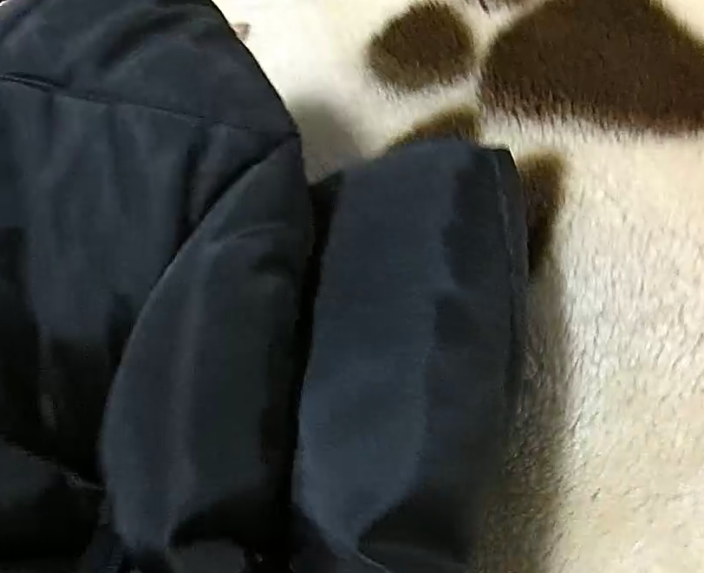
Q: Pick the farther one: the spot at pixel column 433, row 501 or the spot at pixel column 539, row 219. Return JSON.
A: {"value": "spot at pixel column 539, row 219"}
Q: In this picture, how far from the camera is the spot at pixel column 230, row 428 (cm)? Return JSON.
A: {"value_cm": 8.1}
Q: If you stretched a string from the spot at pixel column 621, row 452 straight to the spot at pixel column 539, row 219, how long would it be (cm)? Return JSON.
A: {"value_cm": 5.2}
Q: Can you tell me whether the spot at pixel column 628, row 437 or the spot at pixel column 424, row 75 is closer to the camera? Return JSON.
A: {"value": "spot at pixel column 628, row 437"}
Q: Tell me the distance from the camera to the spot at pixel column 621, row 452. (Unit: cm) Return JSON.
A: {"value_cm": 8.8}
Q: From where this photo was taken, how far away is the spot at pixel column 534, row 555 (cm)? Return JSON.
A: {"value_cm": 8.9}
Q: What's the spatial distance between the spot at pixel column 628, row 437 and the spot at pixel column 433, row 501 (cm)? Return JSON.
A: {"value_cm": 4.3}
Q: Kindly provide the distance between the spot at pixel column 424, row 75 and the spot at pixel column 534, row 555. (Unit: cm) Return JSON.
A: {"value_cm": 13.1}
